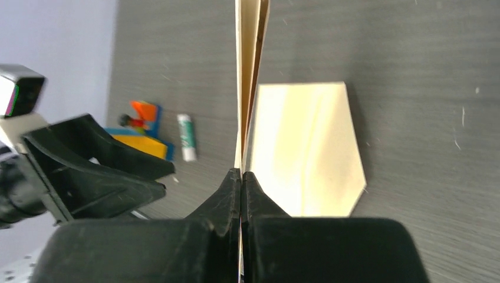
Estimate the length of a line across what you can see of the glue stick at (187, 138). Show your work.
Physical span: about 8.3 cm
Opposite edges: (184, 114), (190, 161)
Apparent span = sqrt((190 - 184)^2 + (161 - 114)^2) = 47 px
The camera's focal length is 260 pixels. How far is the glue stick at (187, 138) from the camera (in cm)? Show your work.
Distance = focal length * physical span / apparent span = 260 * 8.3 / 47 = 45.9 cm
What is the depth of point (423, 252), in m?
0.249
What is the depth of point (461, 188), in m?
0.233
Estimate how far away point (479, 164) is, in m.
0.226
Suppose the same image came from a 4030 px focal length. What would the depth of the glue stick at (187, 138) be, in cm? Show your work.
Distance = focal length * physical span / apparent span = 4030 * 8.3 / 47 = 711.7 cm
